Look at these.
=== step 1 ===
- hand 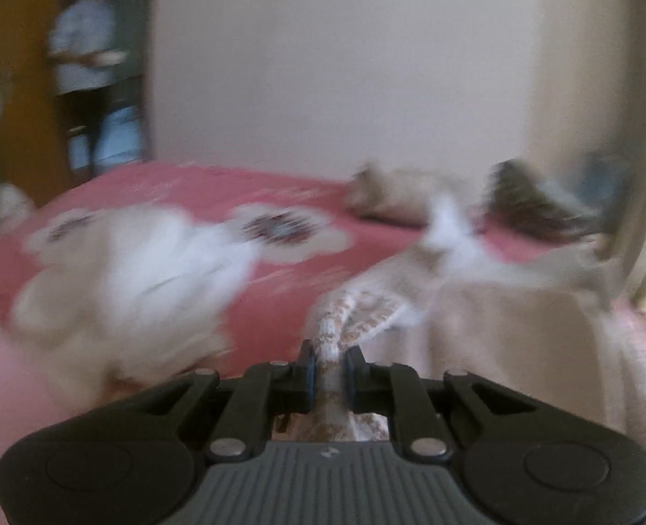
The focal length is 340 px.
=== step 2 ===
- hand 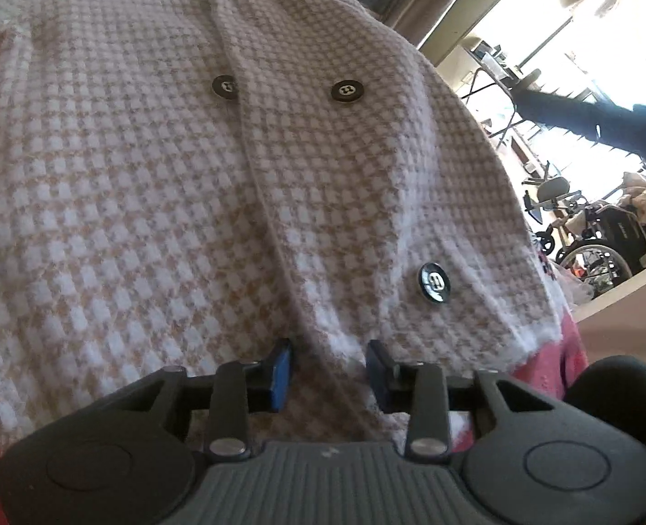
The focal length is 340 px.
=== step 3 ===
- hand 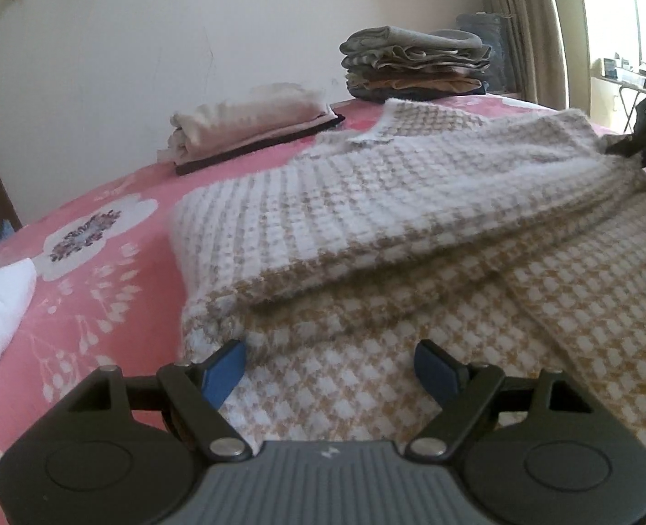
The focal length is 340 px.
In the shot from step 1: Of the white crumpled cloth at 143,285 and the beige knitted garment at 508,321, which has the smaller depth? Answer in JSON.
{"estimate": "white crumpled cloth"}

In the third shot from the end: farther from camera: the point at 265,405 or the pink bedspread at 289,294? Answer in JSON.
{"estimate": "pink bedspread at 289,294"}

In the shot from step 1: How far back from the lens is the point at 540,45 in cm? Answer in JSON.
{"estimate_cm": 115.5}

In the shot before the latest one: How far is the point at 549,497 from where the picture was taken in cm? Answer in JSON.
{"estimate_cm": 3.8}

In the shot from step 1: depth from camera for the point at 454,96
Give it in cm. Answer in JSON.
{"estimate_cm": 142.2}

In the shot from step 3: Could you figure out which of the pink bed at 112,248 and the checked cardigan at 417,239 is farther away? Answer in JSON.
{"estimate": "pink bed"}

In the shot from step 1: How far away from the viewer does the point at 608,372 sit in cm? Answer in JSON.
{"estimate_cm": 32.6}

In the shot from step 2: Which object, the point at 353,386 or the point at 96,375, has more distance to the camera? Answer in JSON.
{"estimate": "point at 353,386"}

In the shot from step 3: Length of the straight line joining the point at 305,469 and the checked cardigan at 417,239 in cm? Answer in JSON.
{"estimate_cm": 13.5}

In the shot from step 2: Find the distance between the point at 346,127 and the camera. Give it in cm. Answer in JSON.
{"estimate_cm": 17.4}

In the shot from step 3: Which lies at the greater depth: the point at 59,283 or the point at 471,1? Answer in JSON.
{"estimate": "point at 471,1"}

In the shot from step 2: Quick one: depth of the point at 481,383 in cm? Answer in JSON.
{"estimate_cm": 8.0}

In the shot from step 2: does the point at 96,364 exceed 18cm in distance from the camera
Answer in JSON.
{"estimate": false}

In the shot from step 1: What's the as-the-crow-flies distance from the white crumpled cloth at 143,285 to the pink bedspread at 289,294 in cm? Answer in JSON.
{"estimate_cm": 21.0}

